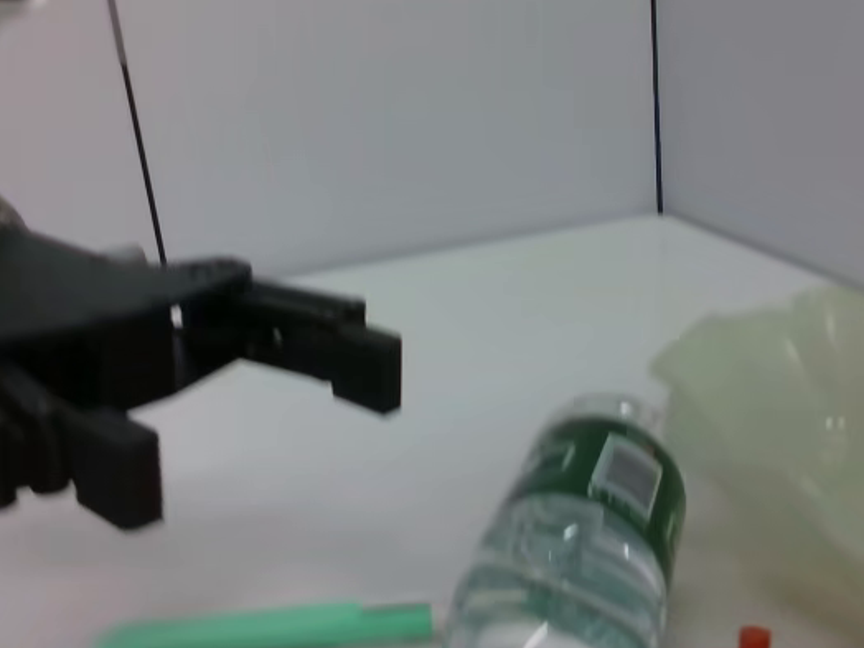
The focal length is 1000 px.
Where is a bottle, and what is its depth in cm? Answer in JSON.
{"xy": [572, 564], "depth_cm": 28.6}
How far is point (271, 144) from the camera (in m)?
0.727
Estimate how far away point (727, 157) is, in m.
0.734
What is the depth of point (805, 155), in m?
0.649
